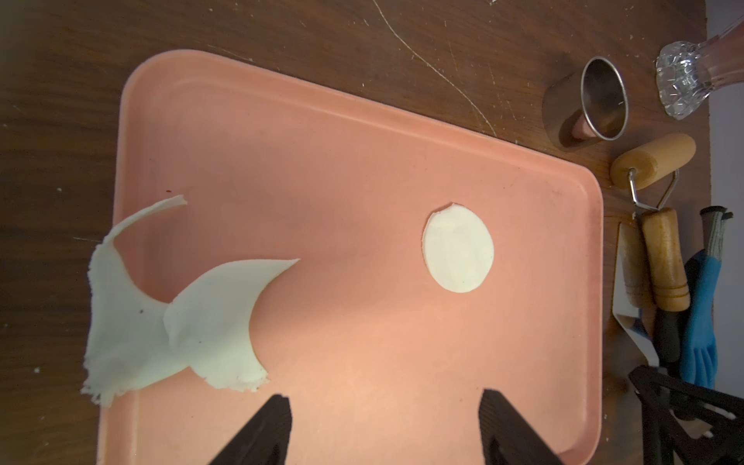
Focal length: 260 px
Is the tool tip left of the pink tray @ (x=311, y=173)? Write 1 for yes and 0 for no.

0

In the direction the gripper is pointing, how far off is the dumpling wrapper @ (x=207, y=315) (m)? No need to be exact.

Around 0.05 meters.

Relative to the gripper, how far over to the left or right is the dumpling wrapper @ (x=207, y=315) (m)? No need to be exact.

Left: 0.09 meters.

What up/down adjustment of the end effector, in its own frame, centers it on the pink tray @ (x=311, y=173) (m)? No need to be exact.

Up: 0.05 meters.

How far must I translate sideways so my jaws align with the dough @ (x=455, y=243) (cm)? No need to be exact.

Right: 7 centimeters.

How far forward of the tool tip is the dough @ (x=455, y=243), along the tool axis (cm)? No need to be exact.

Around 13 centimeters.

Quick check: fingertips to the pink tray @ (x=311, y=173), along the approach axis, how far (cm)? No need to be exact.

Around 11 centimeters.

